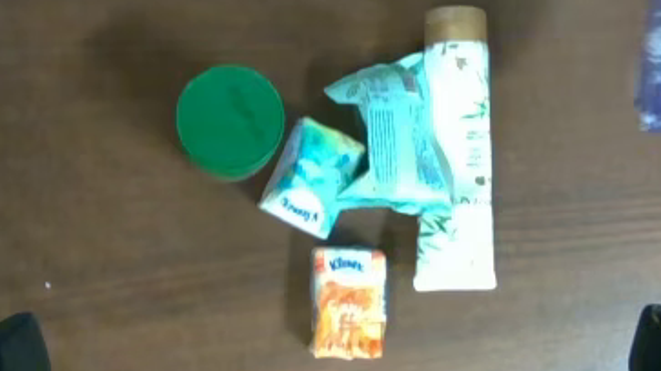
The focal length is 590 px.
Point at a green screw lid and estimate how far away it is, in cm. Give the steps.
Pixel: (230, 113)
Edges: (230, 66), (230, 179)
Size in pixels = 179 - 66 = 113 px
Physical size: about 6.9 cm
Distance from the camera = focal length * physical size / size in pixels = 590 * 6.9 / 113 = 36.0 cm
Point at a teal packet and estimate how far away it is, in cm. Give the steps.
Pixel: (319, 159)
Edges: (291, 225), (333, 130)
Size in pixels = sqrt((333 - 291)^2 + (225 - 130)^2) = 104 px
Physical size: about 7.3 cm
Distance from the camera = focal length * physical size / size in pixels = 590 * 7.3 / 104 = 41.4 cm
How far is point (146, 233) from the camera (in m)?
0.420
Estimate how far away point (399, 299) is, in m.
0.449
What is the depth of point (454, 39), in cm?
44.0
